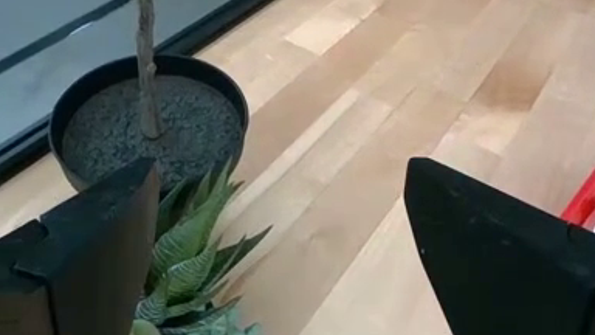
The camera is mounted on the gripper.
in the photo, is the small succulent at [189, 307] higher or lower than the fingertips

lower

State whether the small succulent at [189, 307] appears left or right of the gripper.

left

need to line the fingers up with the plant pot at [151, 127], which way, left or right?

left

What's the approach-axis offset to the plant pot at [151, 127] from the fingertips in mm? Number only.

184

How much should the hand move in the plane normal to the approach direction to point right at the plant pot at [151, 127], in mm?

56 left, 67 down

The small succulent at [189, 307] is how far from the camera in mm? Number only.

235

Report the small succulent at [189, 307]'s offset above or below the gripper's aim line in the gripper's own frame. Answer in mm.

118 down

